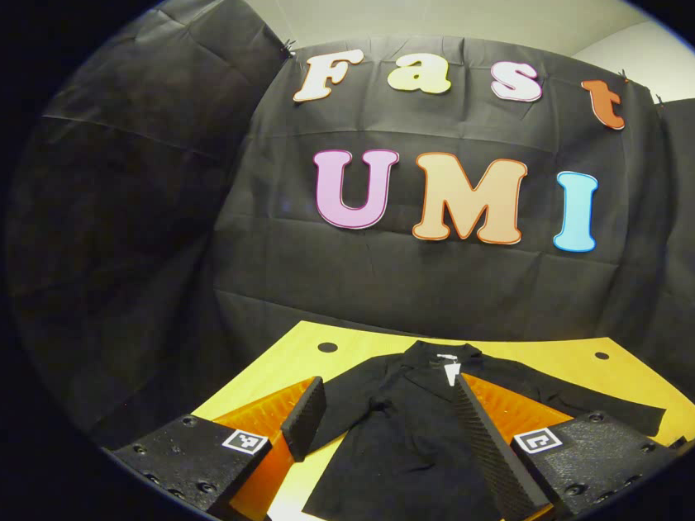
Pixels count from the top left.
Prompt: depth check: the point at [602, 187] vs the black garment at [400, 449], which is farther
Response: The point at [602, 187] is further.

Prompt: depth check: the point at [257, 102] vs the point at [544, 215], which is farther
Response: The point at [257, 102] is further.

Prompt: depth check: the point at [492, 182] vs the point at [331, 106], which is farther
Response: The point at [331, 106] is further.

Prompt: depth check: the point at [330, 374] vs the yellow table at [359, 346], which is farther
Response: The yellow table at [359, 346] is further.

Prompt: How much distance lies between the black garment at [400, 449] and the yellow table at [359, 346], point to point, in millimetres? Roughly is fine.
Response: Just about 366 mm.

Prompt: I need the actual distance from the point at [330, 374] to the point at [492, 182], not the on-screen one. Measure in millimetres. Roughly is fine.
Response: Looks like 714 mm.

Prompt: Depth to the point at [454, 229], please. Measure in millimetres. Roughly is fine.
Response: 706 mm or so.

